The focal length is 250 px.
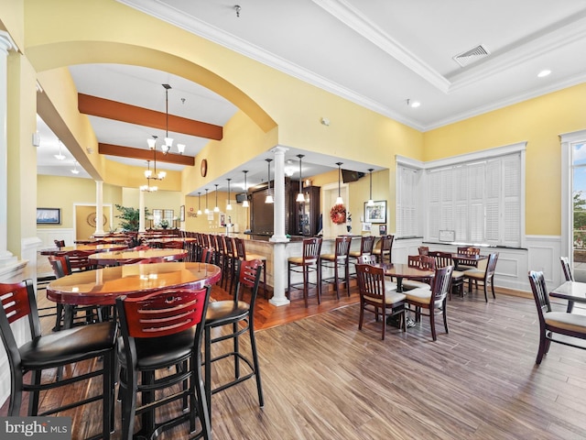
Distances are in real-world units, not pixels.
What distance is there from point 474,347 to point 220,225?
9496 mm

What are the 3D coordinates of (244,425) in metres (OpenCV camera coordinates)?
(-0.31, 1.31, 1.60)

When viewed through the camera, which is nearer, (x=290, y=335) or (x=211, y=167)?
(x=290, y=335)

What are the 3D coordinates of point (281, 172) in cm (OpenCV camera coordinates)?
(-18, -74, 398)

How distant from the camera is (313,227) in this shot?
28.6 feet

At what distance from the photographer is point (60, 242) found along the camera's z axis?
5258 millimetres

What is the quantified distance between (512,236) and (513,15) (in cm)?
368

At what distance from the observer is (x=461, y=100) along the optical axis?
4887mm

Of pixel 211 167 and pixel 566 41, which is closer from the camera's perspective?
pixel 566 41

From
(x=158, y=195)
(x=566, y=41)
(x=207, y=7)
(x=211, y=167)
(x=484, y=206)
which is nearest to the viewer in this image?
(x=207, y=7)

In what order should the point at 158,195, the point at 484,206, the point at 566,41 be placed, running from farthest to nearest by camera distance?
the point at 158,195 > the point at 484,206 > the point at 566,41

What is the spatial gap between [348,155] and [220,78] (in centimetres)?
254

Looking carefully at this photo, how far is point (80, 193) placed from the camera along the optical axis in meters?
10.8

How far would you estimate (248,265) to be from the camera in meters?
2.09

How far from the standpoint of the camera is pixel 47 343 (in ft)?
4.51

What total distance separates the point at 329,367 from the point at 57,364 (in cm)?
188

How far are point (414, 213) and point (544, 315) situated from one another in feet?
13.0

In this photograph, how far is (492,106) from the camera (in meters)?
5.02

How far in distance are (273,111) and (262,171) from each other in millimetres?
3458

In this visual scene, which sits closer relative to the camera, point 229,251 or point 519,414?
point 519,414

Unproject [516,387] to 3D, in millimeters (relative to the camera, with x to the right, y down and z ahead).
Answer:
(1738, 1297, 1961)

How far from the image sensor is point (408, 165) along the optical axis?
5898 mm

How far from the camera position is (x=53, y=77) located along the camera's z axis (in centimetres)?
324
